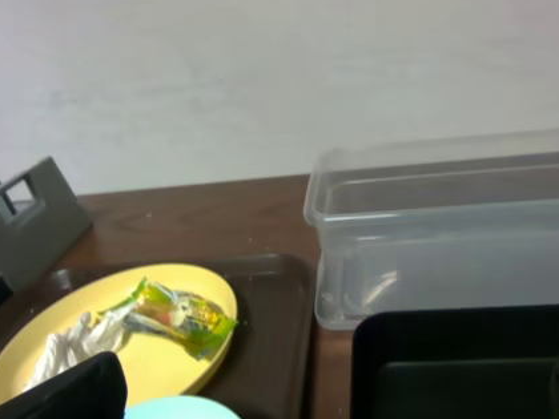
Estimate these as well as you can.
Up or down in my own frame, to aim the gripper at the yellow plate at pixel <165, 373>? down
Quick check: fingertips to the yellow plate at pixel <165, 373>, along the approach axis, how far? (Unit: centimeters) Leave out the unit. 17.3
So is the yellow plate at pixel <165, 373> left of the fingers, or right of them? left
